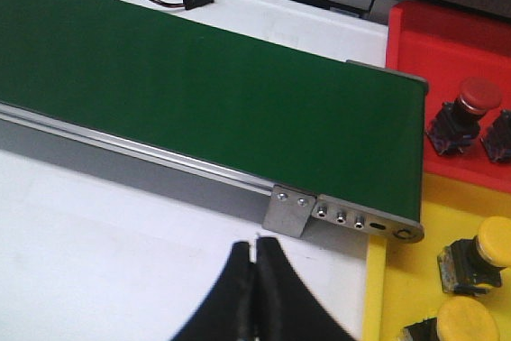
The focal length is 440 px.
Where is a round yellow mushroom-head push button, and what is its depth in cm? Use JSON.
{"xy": [467, 330], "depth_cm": 27.4}
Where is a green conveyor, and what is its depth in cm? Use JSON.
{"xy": [239, 109], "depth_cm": 36.5}
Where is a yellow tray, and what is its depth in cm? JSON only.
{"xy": [455, 206], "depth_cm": 40.8}
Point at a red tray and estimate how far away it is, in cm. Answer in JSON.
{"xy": [441, 45], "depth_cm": 54.5}
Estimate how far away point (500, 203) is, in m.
0.396
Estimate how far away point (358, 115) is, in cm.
37.4
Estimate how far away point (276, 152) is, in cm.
34.4
